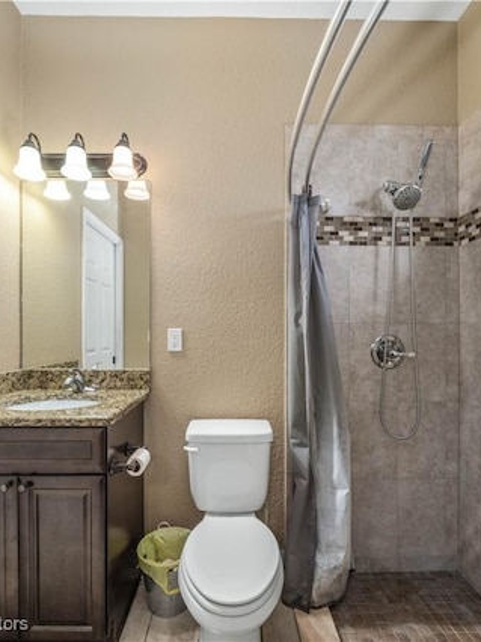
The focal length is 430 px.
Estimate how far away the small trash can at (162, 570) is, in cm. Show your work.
Edge pixels: (165, 522), (159, 617)
Real span ≈ 39.1 cm
Span in the image = √((165 - 159)² + (617 - 522)²) = 95 px
Distance from the camera = focal length · real span / span in the image = 430 · 39.1 / 95 = 177.0 cm
